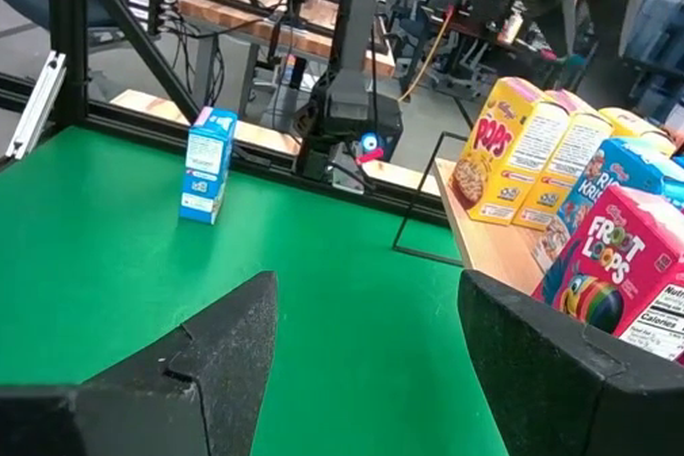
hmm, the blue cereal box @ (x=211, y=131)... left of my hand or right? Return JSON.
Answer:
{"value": "left"}
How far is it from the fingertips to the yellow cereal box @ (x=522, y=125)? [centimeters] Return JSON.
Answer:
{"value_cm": 33.9}
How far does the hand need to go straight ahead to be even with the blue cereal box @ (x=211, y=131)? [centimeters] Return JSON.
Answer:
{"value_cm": 38.8}
